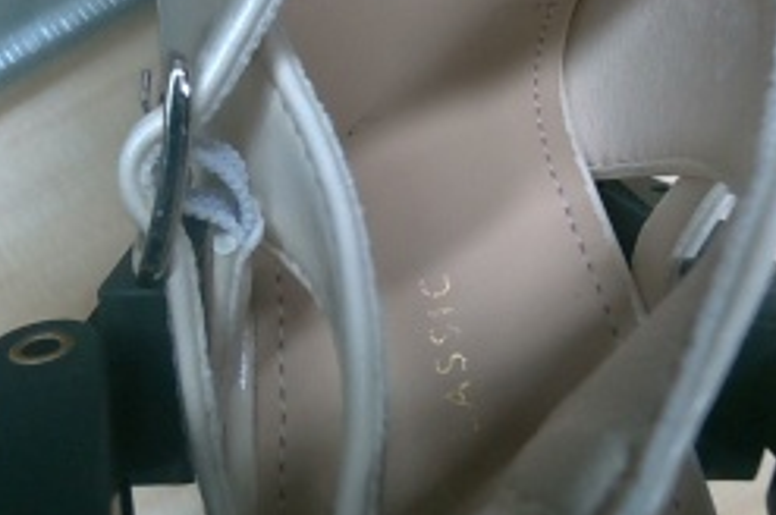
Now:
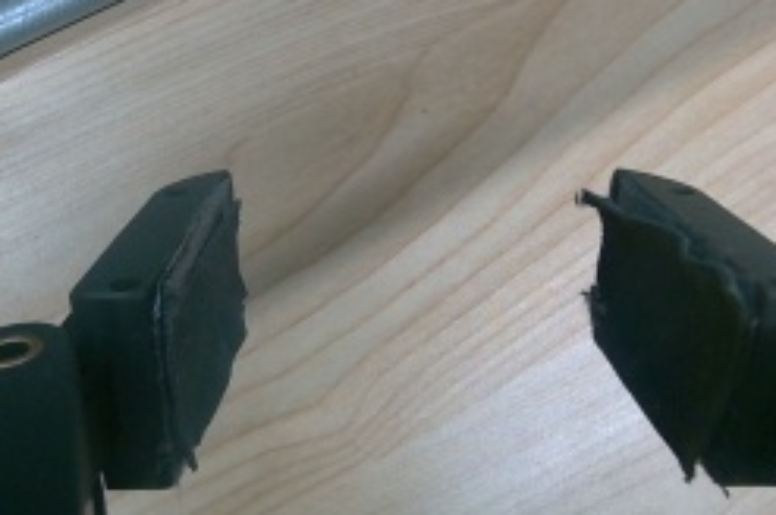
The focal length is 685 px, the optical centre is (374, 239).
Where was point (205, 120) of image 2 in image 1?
[54, 264]
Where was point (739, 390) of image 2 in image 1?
on the gripper
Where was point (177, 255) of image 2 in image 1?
on the gripper
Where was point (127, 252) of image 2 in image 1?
on the gripper
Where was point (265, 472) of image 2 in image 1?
out of view
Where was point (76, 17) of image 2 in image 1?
out of view
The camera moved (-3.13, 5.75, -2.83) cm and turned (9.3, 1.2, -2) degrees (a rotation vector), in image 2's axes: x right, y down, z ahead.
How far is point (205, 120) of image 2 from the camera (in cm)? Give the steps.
In image 1: (54, 264)
Lens distortion: small
Without the rotation = (54, 264) rotated by (-9.3, -1.2, 2) degrees = (28, 366)
Parallax in y = 366 - 120 = 246 px
Pixels from centre = 366 - 239 = 127 px
Depth = (focal length * move down - pixels from centre * move ahead) / parallax = (685 * 5.75 - 127 * (-2.83)) / 246 = (3938.75 - (-359.41)) / 246 = 4298.16 / 246 = 17.5 cm
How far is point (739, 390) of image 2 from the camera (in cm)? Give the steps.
In image 1: it moves with the camera, so can't triangulate
Depth ≈ 7.9 cm
